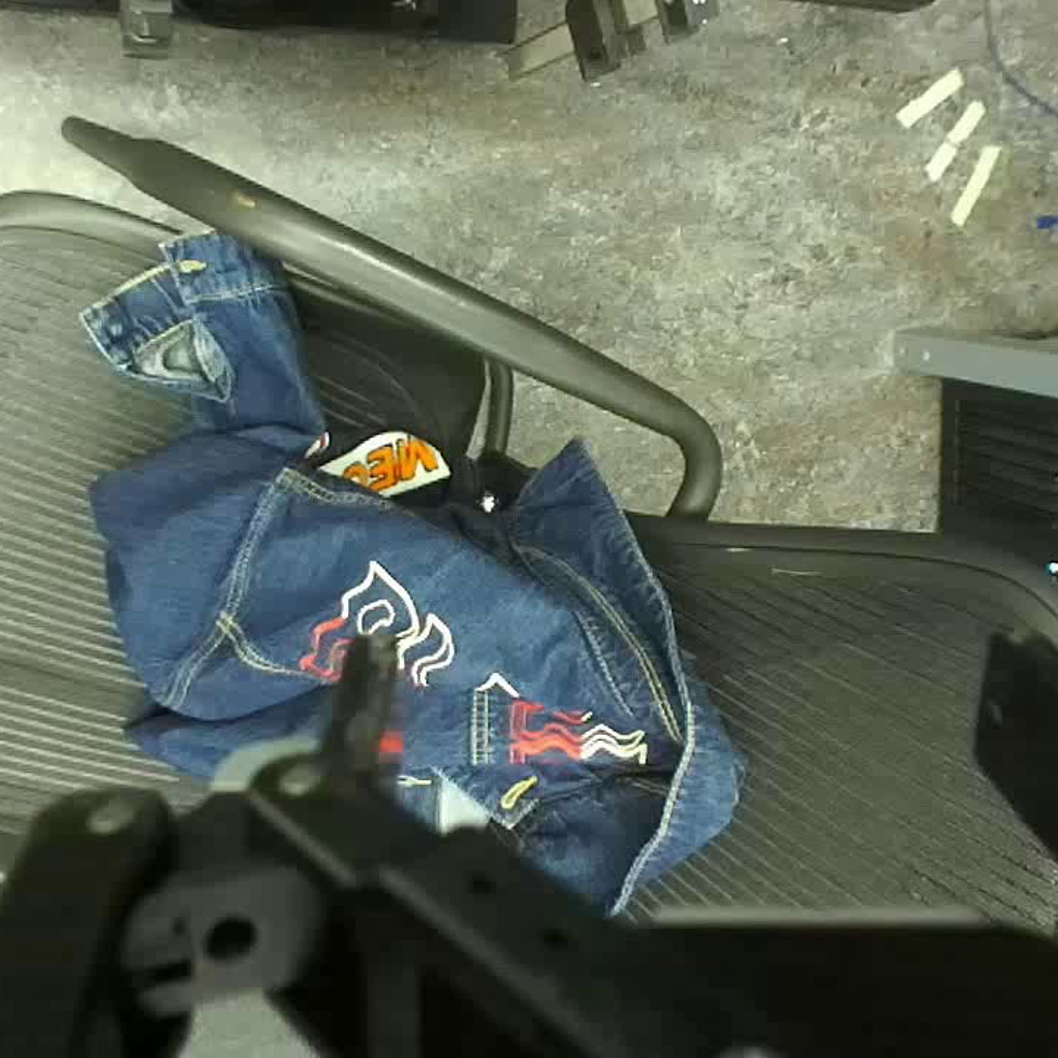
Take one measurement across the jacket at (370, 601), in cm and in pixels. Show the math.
True size ~ 43.8 cm
Endpoints: (131, 460), (734, 815)
Apparent size = sqrt((734 - 131)**2 + (815 - 460)**2) = 700 px
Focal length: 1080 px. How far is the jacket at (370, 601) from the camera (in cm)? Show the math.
Depth = focal length * true size / apparent size = 1080 * 43.8 / 700 = 67.6 cm
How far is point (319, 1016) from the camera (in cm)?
11.0
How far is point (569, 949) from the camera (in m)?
0.083
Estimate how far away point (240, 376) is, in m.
0.751
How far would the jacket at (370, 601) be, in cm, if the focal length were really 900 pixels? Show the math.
Depth = focal length * true size / apparent size = 900 * 43.8 / 700 = 56.3 cm
